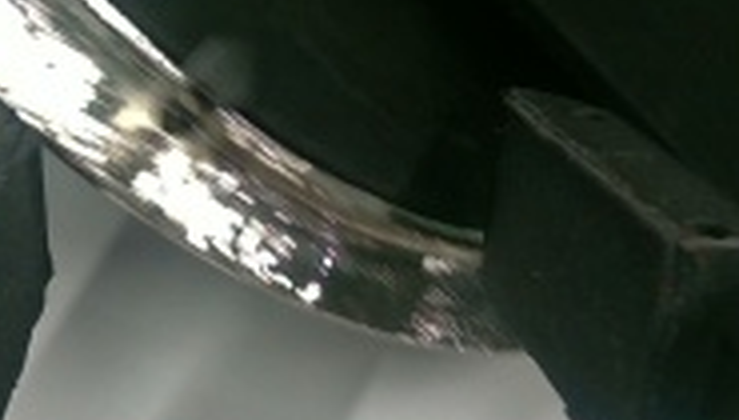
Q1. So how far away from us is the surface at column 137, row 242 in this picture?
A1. approximately 12.2 centimetres

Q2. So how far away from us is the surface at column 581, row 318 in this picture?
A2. approximately 9.1 centimetres

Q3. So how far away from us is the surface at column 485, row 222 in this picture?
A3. approximately 10.7 centimetres

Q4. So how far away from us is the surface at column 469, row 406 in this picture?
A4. approximately 13.0 centimetres

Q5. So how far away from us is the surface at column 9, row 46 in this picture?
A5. approximately 8.3 centimetres

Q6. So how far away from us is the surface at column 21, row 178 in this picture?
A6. approximately 8.5 centimetres

